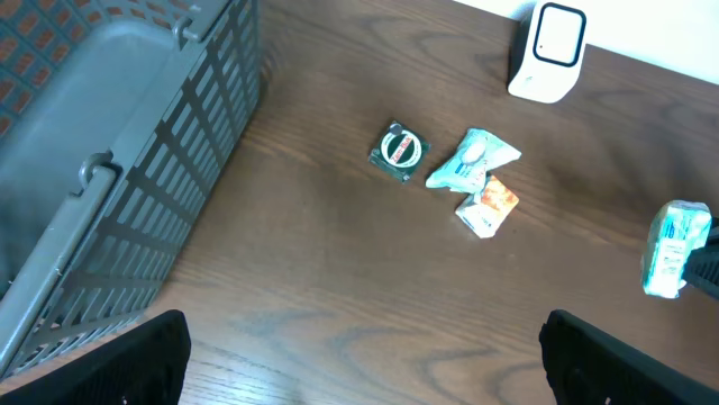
Is pixel (x=23, y=72) or is pixel (x=631, y=99) the farther one from the camera? Tell me briefly.
Answer:
Of pixel (x=23, y=72) and pixel (x=631, y=99), the camera is farther from pixel (x=631, y=99).
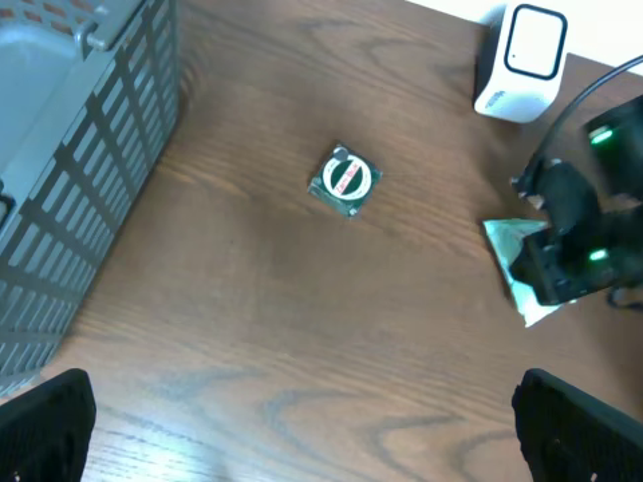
Is pixel (x=493, y=336) or is pixel (x=170, y=435) the farther one from the camera? Tell me briefly.
Answer:
Of pixel (x=493, y=336) and pixel (x=170, y=435), the camera is farther from pixel (x=493, y=336).
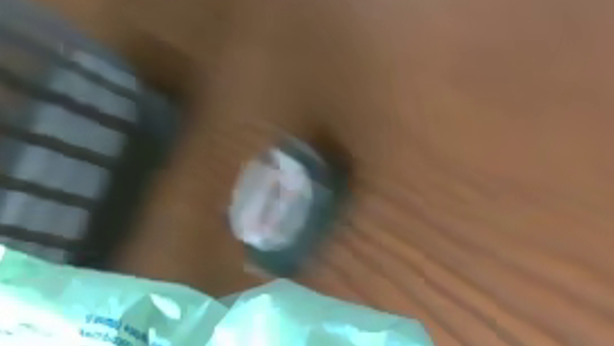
Is pixel (x=301, y=89) or is pixel (x=100, y=30) the farther one from the camera? Tell me briefly.
Answer:
Of pixel (x=301, y=89) and pixel (x=100, y=30), the camera is farther from pixel (x=100, y=30).
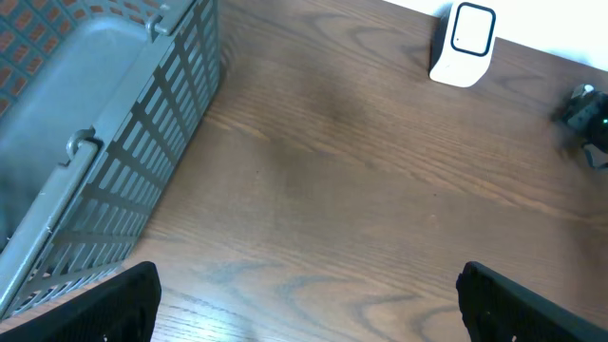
Is pixel (x=395, y=56) or is pixel (x=47, y=52) the farther one from the camera? Tell me briefly.
Answer:
Of pixel (x=395, y=56) and pixel (x=47, y=52), the camera is farther from pixel (x=395, y=56).
